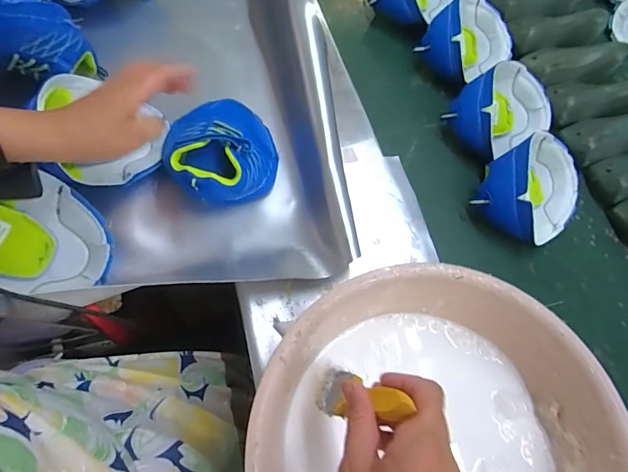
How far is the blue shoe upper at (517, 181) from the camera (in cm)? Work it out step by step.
Edge pixels: (559, 139), (502, 231)
Real span ≈ 14.7 cm
Span in pixels = √((559 - 502)² + (231 - 139)²) = 108 px
Focal length ≈ 420 px
Distance = focal length · real span / span in pixels = 420 · 14.7 / 108 = 57.2 cm
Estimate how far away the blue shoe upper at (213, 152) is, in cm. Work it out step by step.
Edge pixels: (162, 155), (278, 155)
Real span ≈ 14.5 cm
Span in pixels = 278 - 162 = 116 px
Distance = focal length · real span / span in pixels = 420 · 14.5 / 116 = 52.5 cm
